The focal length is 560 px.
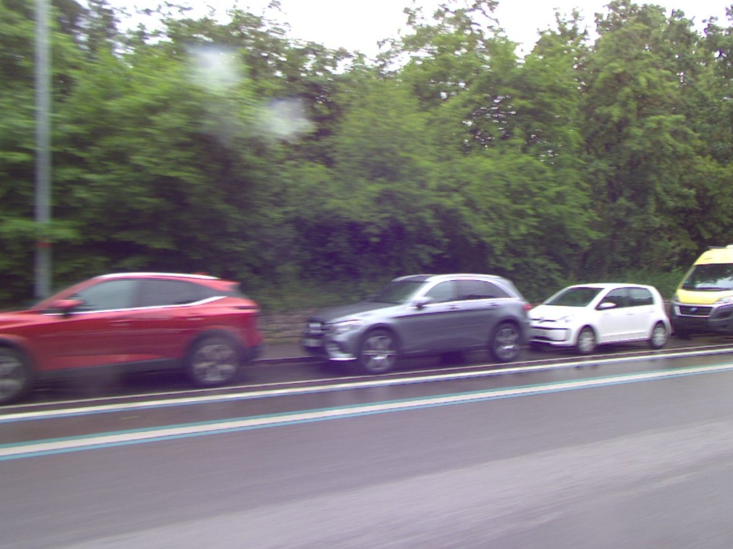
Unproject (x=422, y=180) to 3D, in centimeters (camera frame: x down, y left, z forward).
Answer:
(-209, -130, 1306)

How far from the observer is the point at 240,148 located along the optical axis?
10561mm

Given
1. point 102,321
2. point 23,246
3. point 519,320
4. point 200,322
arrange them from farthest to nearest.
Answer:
point 23,246 → point 519,320 → point 200,322 → point 102,321

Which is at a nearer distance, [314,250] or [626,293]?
[626,293]

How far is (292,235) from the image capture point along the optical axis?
52.0ft

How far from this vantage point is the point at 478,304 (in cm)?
1056

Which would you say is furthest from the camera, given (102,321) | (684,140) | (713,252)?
(684,140)

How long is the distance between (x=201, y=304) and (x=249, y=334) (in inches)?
33.1

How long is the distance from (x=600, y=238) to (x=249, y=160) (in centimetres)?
1589

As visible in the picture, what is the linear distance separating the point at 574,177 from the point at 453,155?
638 centimetres

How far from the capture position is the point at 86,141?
37.9ft

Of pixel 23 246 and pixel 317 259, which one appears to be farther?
pixel 317 259

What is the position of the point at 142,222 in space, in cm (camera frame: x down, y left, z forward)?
(-99, 439, 1123)

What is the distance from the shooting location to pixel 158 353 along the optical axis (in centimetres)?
797

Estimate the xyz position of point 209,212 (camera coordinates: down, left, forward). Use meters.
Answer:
(-1.24, 3.25, 11.80)

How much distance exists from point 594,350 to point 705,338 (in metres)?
3.80

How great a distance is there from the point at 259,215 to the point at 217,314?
4.28 m

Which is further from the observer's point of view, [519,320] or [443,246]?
[443,246]

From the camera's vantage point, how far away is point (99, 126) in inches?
450

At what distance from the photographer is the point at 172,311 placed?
8.01 metres

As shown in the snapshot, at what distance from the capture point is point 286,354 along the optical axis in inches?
424

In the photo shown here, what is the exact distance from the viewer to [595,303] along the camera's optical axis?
40.1 feet

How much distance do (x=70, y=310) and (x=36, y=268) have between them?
3725 millimetres
